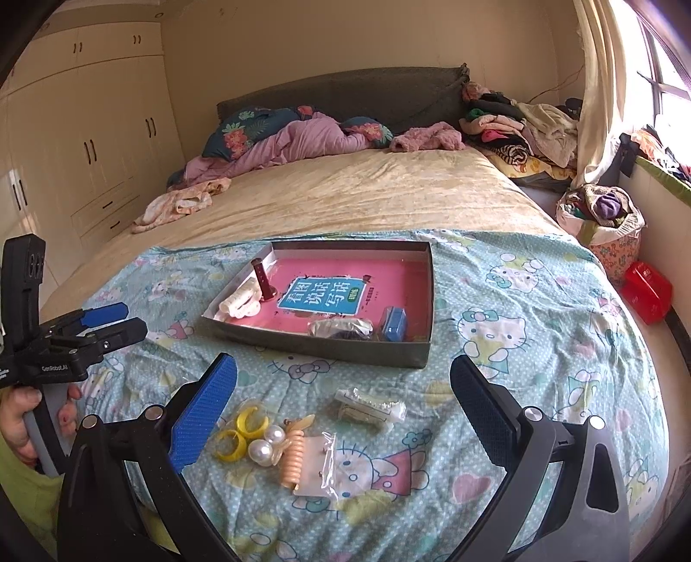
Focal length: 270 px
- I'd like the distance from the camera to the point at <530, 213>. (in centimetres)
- 55.4 centimetres
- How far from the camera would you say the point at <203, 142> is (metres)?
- 2.243 metres
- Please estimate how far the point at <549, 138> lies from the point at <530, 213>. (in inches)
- 42.6 inches
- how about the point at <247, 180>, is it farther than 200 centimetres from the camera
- no
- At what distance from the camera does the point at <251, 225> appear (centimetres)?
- 67.7 centimetres
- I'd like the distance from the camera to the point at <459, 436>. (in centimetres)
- 19.8 centimetres
